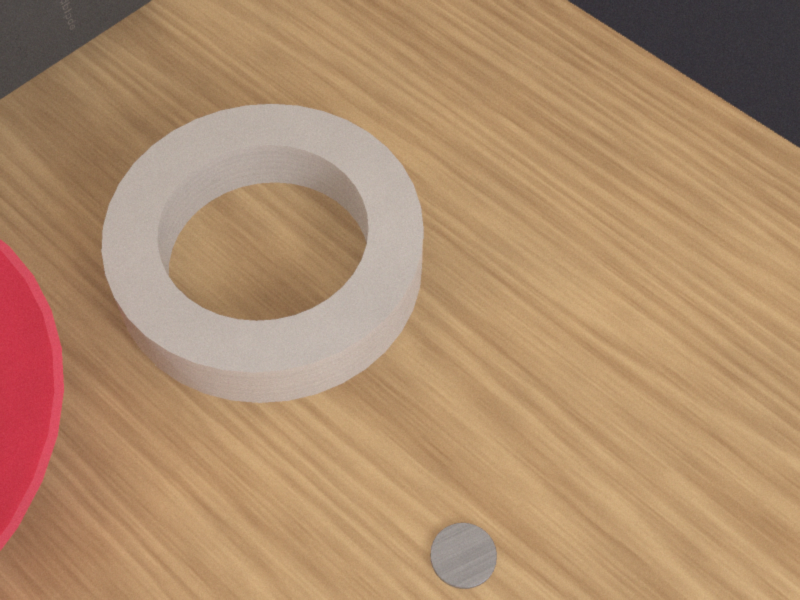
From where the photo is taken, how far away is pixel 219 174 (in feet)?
1.452

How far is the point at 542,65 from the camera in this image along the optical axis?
48.8 centimetres

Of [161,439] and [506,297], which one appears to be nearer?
[161,439]

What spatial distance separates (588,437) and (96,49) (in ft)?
0.865

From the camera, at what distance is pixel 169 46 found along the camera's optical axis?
492 millimetres

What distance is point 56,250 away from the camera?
44.0 centimetres

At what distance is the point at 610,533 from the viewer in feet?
1.264

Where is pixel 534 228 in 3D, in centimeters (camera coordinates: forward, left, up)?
(44.6, -5.2, 2.8)

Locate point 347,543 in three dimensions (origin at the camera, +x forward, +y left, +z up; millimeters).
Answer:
(383, 17, -81)

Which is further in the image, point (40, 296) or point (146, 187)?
point (146, 187)

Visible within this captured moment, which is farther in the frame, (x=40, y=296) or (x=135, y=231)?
(x=135, y=231)

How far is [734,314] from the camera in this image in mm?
428

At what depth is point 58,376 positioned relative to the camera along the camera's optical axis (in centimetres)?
36.5

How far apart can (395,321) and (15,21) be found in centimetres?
19.6

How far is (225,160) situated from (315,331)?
0.278ft

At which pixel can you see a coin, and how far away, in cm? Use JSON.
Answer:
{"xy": [463, 555], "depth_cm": 37.9}

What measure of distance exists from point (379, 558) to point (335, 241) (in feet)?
0.412

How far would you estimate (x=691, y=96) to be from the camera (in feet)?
1.574
